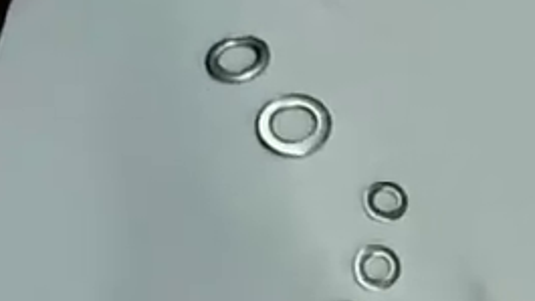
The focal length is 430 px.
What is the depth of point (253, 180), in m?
0.195
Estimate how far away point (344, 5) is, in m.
0.257
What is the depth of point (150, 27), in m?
0.250
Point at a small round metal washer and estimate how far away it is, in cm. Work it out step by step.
Position in the image: (291, 102)
Opposite edges: (257, 126), (330, 126)
Size in pixels = 330 - 257 = 73 px
Real size ≈ 3.6 cm
Depth = focal length × real size / size in pixels = 430 × 3.6 / 73 = 21.2 cm
